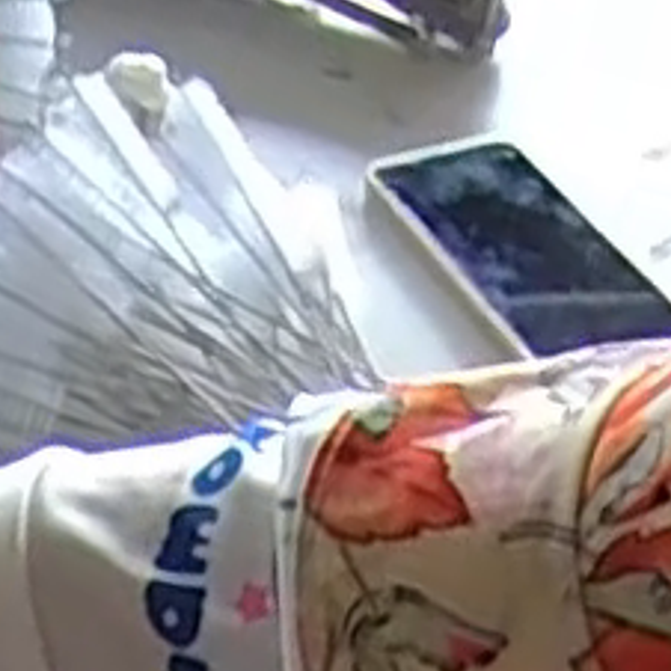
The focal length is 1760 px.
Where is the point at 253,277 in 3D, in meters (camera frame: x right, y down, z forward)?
(-0.029, -0.020, 0.642)

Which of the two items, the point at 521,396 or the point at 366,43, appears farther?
the point at 366,43

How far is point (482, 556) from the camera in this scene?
0.810 feet

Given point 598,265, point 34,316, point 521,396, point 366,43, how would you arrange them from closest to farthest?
1. point 521,396
2. point 34,316
3. point 598,265
4. point 366,43

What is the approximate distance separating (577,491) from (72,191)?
0.395m

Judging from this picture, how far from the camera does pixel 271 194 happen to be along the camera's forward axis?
0.666 meters

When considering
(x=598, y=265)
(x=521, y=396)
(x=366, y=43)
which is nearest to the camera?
(x=521, y=396)

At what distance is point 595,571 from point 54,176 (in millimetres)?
408

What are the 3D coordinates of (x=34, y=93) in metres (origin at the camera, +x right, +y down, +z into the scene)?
(-0.126, -0.101, 0.768)

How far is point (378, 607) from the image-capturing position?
25.4 cm

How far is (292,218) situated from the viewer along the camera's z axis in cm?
66.9

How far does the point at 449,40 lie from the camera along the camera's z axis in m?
0.884

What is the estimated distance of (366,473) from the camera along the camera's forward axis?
0.863ft

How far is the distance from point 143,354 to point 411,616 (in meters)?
0.356

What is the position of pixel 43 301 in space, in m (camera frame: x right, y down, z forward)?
(-0.095, -0.011, 0.589)

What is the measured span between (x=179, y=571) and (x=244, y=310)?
0.354 metres

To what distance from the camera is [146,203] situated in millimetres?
618

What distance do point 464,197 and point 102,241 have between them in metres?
0.210

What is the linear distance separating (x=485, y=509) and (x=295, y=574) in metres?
0.032

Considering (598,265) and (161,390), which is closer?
(161,390)

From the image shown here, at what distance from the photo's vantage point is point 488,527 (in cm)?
24.8

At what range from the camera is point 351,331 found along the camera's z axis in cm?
66.0
